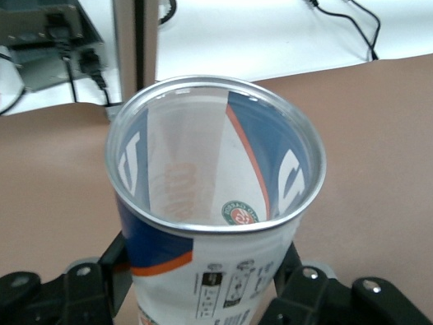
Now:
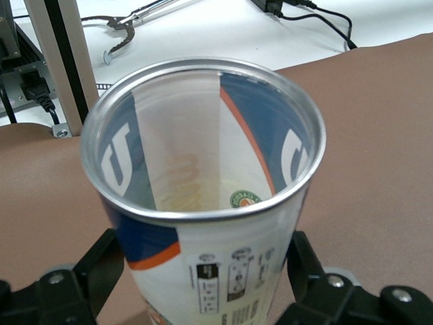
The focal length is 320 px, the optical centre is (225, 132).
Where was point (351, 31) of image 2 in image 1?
[377, 37]
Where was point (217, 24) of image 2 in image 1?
[254, 4]
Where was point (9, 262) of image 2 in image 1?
[85, 228]
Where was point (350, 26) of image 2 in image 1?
[378, 30]
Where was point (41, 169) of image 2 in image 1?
[102, 150]
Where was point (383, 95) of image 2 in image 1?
[387, 118]
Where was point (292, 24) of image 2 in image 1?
[325, 16]
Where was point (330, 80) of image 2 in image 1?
[347, 93]
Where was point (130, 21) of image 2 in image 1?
out of view
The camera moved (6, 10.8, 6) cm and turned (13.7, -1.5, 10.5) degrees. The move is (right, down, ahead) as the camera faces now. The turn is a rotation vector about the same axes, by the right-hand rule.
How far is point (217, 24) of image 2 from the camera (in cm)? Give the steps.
In image 1: (254, 4)
Lens distortion: small
Corrected for the turn = (254, 4) rotated by (-13.7, 1.5, -10.5) degrees = (245, 82)
Disparity in y = 82 - 24 = 58 px
Pixels from centre = 82 - 132 = -50 px
Depth = (focal length · move down - pixels from centre · move ahead) / disparity = (320 · 10.8 - (-50) · 6) / 58 = (3456 - (-300)) / 58 = 3756 / 58 = 64.8 cm
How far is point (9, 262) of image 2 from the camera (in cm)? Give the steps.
In image 1: (85, 228)
Lens distortion: small
Corrected for the turn = (85, 228) rotated by (-13.7, 1.5, -10.5) degrees = (108, 345)
Disparity in x = 108 - 9 = 99 px
Pixels from centre = 108 - 225 = -117 px
Depth = (focal length · move right - pixels from centre · move ahead) / disparity = (320 · 6 - (-117) · 6) / 99 = (1920 - (-702)) / 99 = 2622 / 99 = 26.5 cm
